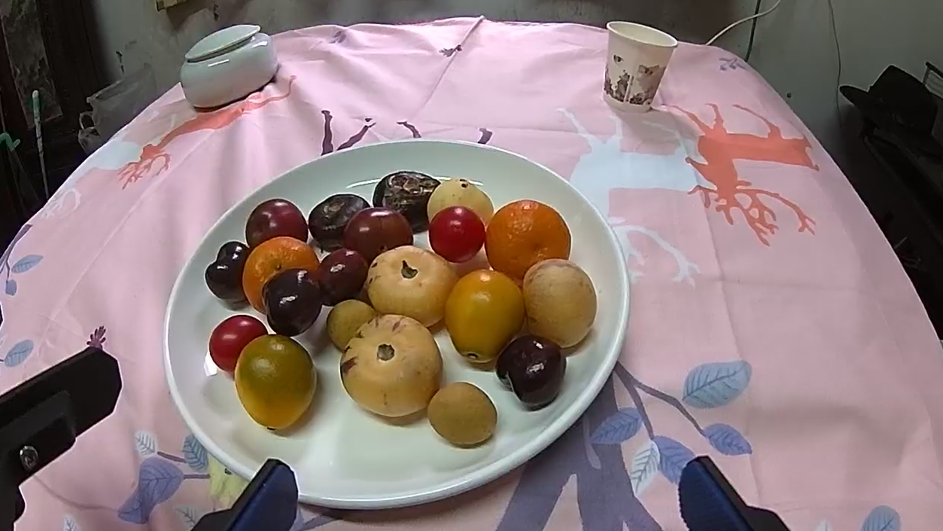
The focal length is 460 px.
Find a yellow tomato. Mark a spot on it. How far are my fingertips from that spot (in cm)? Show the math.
Where the fingertips would meet: at (494, 459), depth ~ 12.9 cm
Yellow tomato: at (484, 312), depth ~ 20.9 cm
Ahead = object depth - fingertip depth = 20.9 - 12.9 = 8.0 cm
Right of the fingertips ~ -0.4 cm
Down from the fingertips ~ -4.5 cm
Distance = sqrt(ahead**2 + right**2 + down**2) = sqrt(8.0**2 + (-0.4)**2 + (-4.5)**2) = 9.2 cm
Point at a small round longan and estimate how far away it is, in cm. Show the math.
Location: (461, 414)
Edge pixels: (436, 394), (491, 437)
Apparent size = sqrt((491 - 436)**2 + (437 - 394)**2) = 70 px
Physical size ~ 2.9 cm
Distance from the camera = focal length * physical size / apparent size = 460 * 2.9 / 70 = 19.1 cm
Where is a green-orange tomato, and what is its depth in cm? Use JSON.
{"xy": [275, 380], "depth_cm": 18.5}
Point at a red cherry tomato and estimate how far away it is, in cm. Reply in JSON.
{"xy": [238, 341], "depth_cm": 20.2}
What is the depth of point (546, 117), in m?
0.401
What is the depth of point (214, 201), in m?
0.330
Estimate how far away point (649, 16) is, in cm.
89.0
